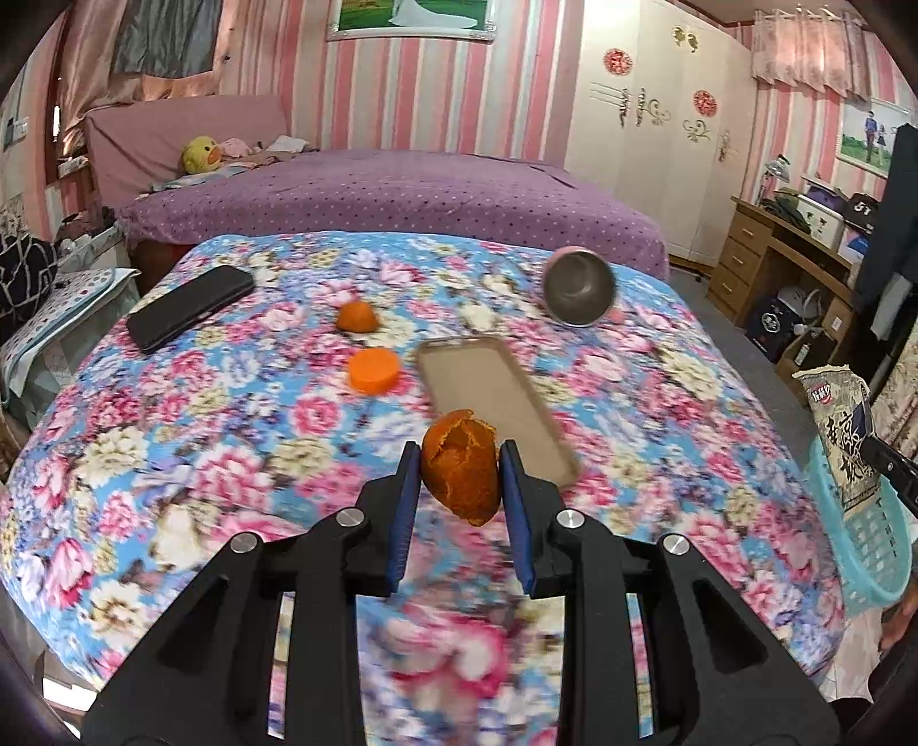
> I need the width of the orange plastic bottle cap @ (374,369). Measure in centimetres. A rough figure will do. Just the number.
4
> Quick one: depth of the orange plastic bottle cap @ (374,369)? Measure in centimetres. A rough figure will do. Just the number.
25
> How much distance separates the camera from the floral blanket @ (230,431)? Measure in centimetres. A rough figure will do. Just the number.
19
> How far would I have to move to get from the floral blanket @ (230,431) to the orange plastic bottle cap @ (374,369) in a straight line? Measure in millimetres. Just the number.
111
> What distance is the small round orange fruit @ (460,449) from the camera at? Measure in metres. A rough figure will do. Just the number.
0.11
